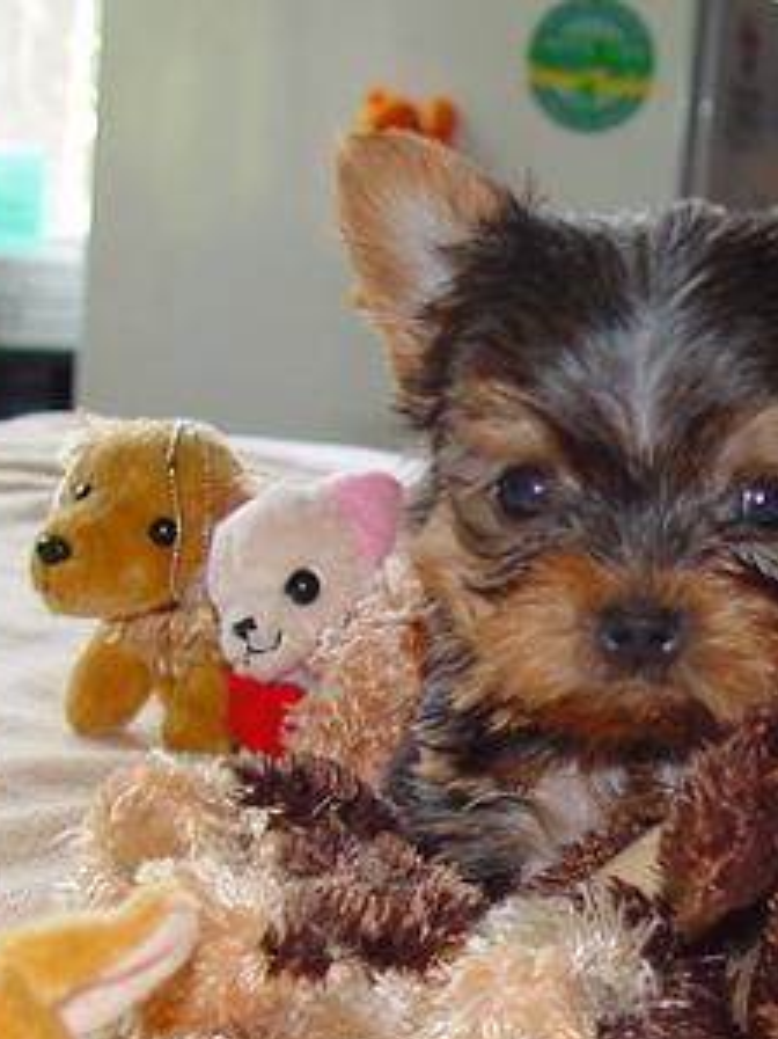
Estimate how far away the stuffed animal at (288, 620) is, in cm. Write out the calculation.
Edges: (389, 472), (231, 744)
True span ≈ 7.2 cm
Apparent span = sqrt((389 - 231)^2 + (744 - 472)^2) = 315 px
Focal length ≈ 1960 px
Distance from the camera = focal length * true span / apparent span = 1960 * 7.2 / 315 = 44.8 cm
